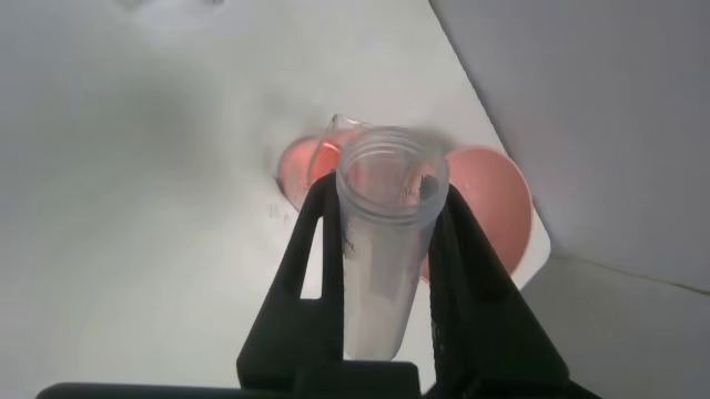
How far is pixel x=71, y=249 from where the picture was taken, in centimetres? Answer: 28.2cm, roughly.
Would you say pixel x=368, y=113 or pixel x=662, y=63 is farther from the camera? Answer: Pixel x=368, y=113 lies farther out.
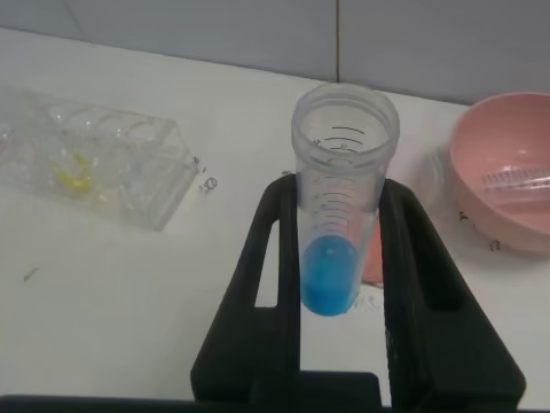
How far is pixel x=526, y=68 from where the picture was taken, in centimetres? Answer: 35.6cm, roughly.
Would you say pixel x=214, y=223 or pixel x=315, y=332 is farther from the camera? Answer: Pixel x=214, y=223 lies farther out.
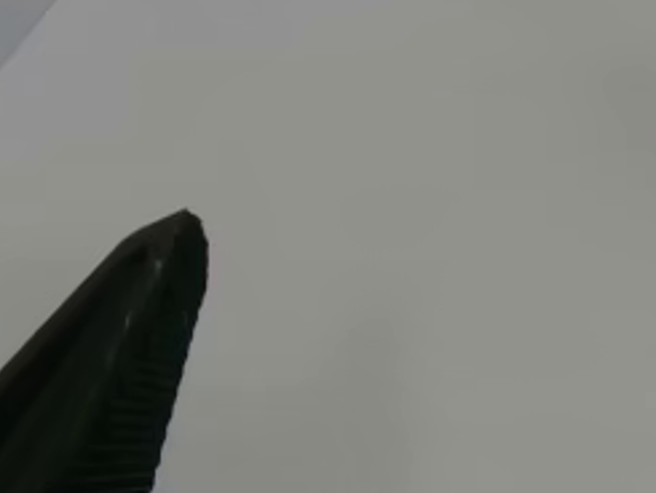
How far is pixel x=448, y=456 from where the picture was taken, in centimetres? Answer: 26.6cm, roughly.
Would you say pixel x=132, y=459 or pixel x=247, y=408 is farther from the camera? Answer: Pixel x=247, y=408 lies farther out.
